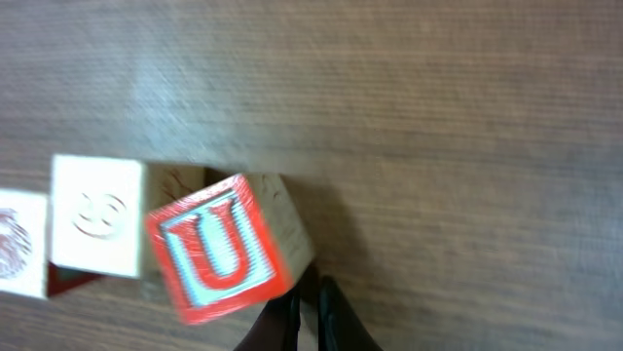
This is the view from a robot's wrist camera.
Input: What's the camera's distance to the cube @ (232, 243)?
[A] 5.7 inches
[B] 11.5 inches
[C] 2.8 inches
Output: [C]
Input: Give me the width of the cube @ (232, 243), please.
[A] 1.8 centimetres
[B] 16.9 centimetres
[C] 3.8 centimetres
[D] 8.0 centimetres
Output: [C]
